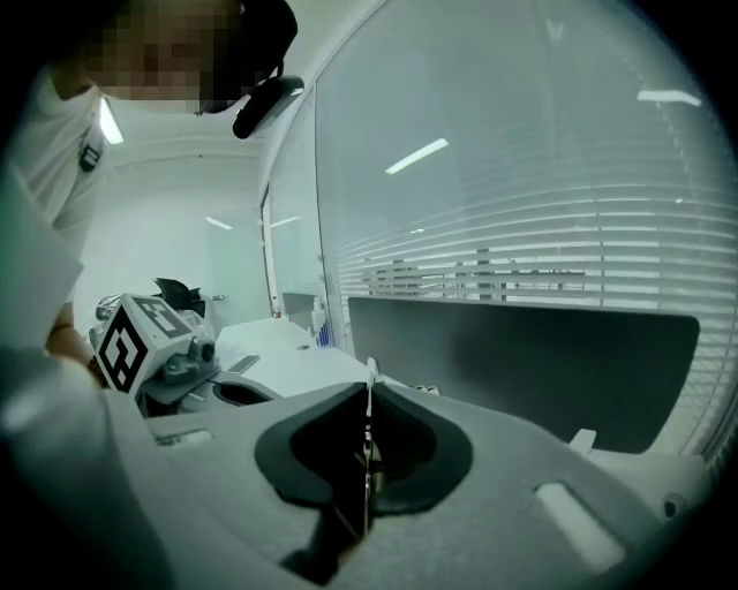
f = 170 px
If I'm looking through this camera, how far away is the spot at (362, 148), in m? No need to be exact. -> 0.47
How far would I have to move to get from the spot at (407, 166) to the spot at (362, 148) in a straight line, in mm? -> 221
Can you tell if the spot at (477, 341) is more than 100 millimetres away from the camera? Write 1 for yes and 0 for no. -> 1
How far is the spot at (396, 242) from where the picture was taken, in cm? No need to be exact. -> 44
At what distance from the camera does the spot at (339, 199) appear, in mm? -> 601
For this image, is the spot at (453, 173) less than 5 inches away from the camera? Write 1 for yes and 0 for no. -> 0
